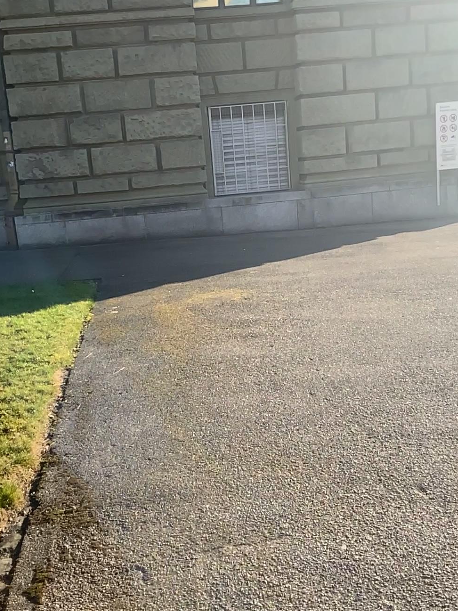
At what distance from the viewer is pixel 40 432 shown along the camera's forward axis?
3835 millimetres

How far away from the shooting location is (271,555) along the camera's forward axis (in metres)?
2.66

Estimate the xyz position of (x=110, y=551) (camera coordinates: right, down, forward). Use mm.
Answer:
(-441, 916, 2756)

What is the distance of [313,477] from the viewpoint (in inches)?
126

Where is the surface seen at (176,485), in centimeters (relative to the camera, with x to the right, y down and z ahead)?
(-23, 78, 324)

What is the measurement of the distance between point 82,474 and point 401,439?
1.50 m

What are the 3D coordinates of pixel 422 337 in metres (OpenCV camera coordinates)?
(1.29, 0.21, 4.99)

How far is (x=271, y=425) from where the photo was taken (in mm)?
3794

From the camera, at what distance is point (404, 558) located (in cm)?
258

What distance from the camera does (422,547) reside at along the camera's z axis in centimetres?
263

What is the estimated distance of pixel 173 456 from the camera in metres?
3.52

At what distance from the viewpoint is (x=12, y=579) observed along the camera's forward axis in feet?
8.61

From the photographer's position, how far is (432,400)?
393 cm
